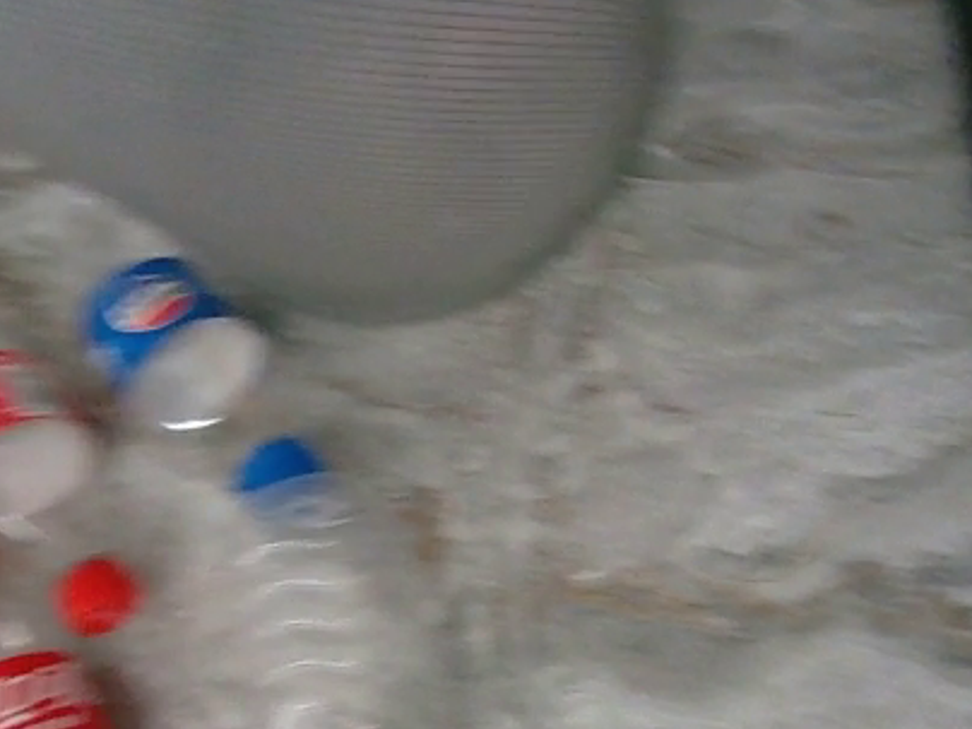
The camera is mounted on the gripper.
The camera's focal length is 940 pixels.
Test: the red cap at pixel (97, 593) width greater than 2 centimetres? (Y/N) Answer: Y.
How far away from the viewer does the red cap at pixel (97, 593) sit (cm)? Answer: 36.5 centimetres.
